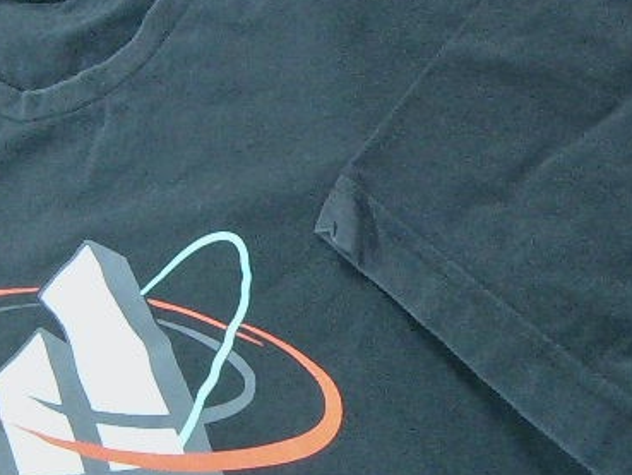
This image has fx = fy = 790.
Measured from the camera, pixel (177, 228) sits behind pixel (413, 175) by 2.1 inches.
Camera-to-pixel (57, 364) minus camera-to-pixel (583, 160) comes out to 4.0 inches.
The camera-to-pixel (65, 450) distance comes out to 14.1 inches.
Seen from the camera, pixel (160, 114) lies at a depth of 14.7 inches.
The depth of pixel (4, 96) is 16.5 inches.
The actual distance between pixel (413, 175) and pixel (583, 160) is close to 2.5 inches.
